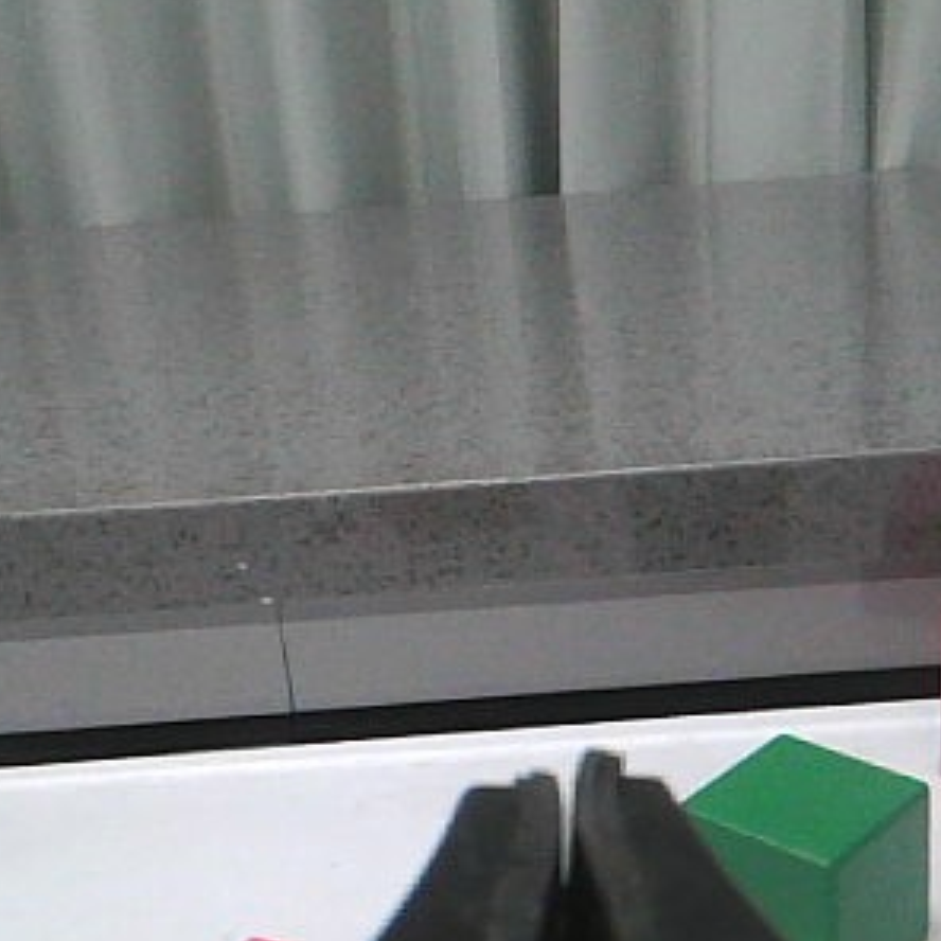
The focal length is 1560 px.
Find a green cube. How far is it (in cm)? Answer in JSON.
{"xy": [818, 831], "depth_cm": 39.7}
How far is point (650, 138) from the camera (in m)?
1.132
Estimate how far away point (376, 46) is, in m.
1.111
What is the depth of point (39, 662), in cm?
55.8
